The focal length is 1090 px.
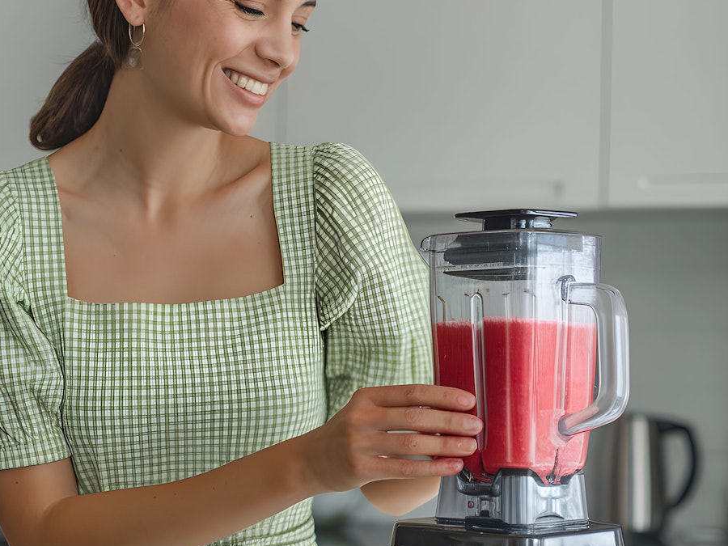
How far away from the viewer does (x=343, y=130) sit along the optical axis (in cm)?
194

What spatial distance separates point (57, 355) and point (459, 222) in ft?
4.42

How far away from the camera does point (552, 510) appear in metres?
0.70

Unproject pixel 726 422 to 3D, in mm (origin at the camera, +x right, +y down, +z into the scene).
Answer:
(664, 274, 2089)

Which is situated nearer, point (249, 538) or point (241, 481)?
point (241, 481)

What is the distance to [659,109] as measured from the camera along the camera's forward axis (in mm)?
1842

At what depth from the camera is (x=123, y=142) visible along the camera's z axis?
0.92 meters

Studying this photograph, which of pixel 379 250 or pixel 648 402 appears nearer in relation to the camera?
pixel 379 250

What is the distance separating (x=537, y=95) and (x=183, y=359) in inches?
46.0

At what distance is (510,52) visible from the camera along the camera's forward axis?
6.19 ft

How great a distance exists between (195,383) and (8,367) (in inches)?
5.7

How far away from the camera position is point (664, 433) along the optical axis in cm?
201

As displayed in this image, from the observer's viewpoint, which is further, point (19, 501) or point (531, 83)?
point (531, 83)

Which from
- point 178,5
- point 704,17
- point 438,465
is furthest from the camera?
point 704,17

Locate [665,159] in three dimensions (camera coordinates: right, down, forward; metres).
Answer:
(0.49, -0.19, 1.84)

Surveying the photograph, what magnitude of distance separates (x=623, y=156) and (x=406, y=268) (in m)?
1.04

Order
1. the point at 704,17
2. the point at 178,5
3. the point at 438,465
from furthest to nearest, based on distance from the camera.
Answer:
the point at 704,17 > the point at 178,5 > the point at 438,465

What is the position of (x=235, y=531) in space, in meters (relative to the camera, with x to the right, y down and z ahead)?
(-0.09, 0.18, 0.78)

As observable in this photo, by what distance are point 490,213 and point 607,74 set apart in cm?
125

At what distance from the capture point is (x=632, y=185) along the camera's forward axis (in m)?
1.86

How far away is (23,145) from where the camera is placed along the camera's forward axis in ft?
6.86

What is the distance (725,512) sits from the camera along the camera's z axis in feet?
6.79

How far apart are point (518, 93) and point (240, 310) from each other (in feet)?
3.69
